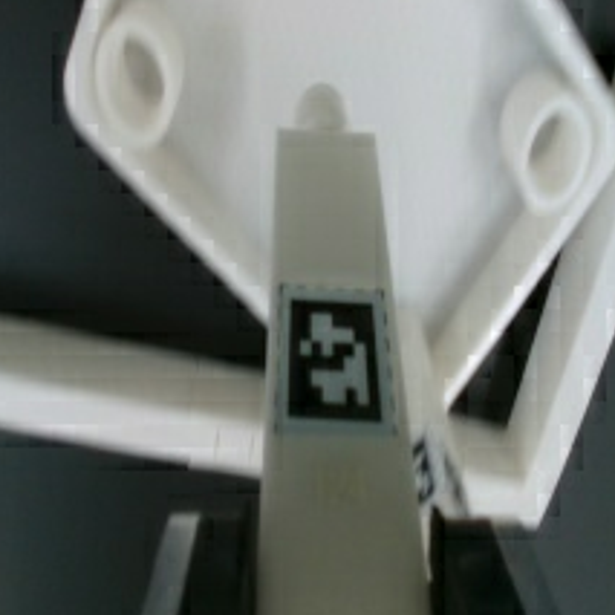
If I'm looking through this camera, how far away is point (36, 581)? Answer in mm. 321 millimeters
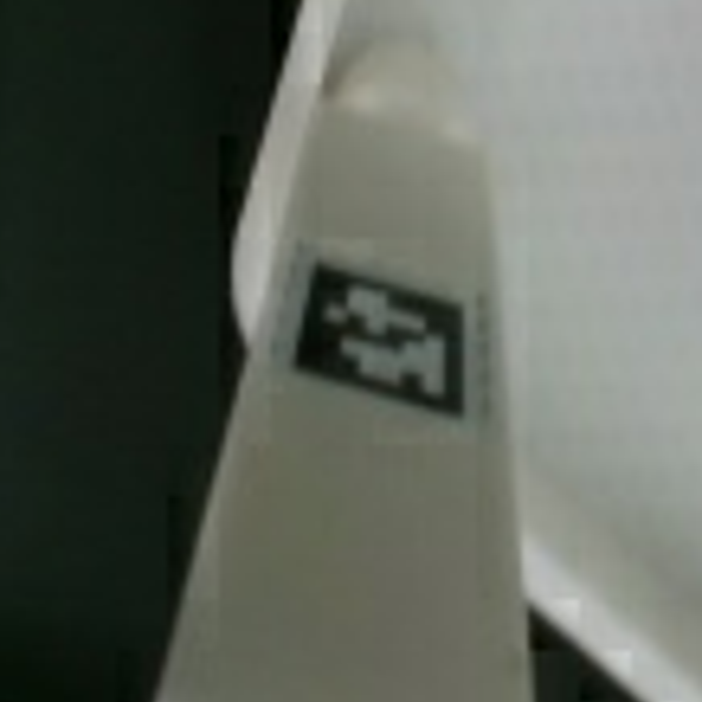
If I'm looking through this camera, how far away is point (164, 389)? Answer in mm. 232 millimeters
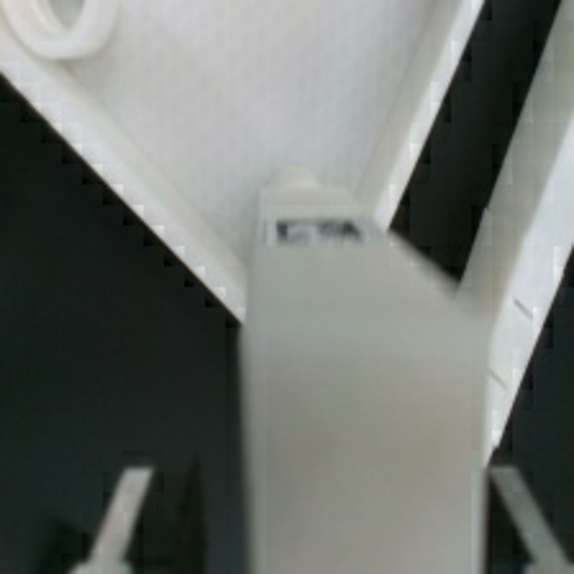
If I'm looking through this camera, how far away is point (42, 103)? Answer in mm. 151 millimeters
